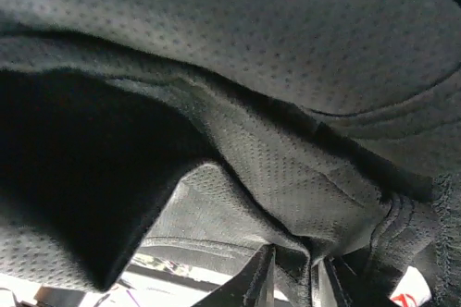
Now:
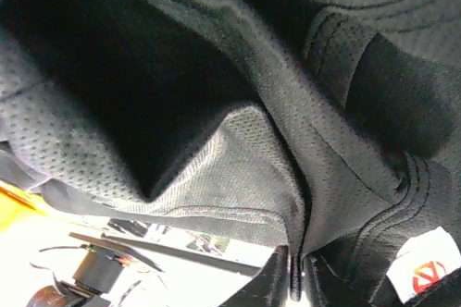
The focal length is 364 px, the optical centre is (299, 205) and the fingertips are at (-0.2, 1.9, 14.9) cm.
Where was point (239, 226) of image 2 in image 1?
[207, 257]
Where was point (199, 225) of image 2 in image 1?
[167, 253]
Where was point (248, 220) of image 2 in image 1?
[216, 253]
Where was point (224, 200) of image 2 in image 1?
[192, 232]
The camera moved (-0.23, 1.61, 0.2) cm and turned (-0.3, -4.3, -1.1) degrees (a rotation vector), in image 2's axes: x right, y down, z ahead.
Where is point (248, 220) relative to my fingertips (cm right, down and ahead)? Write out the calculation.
Same point in image 1: (216, 253)
Lens distortion: small
Corrected for the turn = (216, 253) rotated by (0.3, 4.3, 1.1) degrees = (243, 249)
Disparity in y = 249 − 220 = 29 px
Pixels from centre = 249 − 205 = 44 px
Depth = (focal length × move down − pixels from centre × move ahead) / disparity = (364 × 1.61 − 44 × 0.2) / 29 = (586.04 − 8.8) / 29 = 577.24 / 29 = 19.9 cm
Right of the camera = (x − centre x) × depth / focal length = (248 − 299) × 19.9 / 364 = -2.8 cm
Down from the camera = (y − centre y) × depth / focal length = (220 − 205) × 19.9 / 364 = 0.8 cm
Offset = (right, down, depth) − fingertips = (-2.8, 0.8, 19.9) − (-0.2, 1.9, 14.9) = (-2.6, -1.1, 5.0) cm
Would the fingertips close on that exact spot? no
